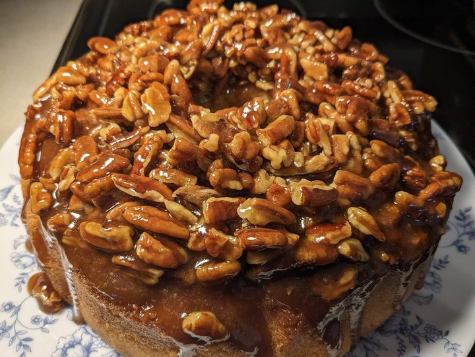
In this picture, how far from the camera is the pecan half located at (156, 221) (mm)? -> 371 millimetres
